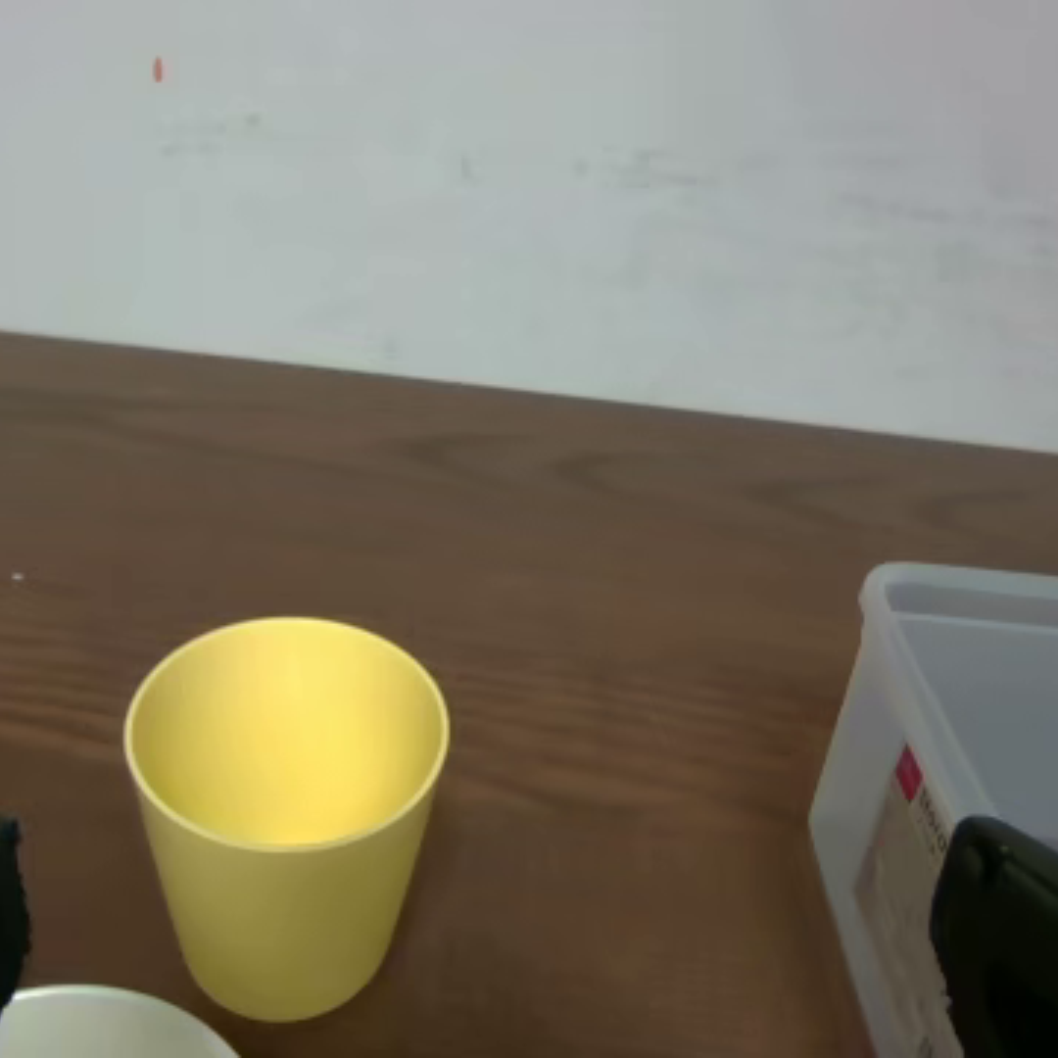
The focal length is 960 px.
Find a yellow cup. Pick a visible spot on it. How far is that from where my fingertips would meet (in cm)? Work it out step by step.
Where the fingertips would meet: at (458, 868), depth ≈ 9.5 cm
Yellow cup: at (289, 715), depth ≈ 26.1 cm
Forward = object depth - fingertip depth = 26.1 - 9.5 = 16.6 cm
Right of the fingertips ≈ -4.8 cm
Down from the fingertips ≈ 1.7 cm
Total distance = √(forward² + right² + down²) = √(16.6² + (-4.8)² + 1.7²) = 17.4 cm
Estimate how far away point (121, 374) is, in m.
0.57
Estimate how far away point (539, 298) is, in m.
0.57
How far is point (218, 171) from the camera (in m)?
0.55
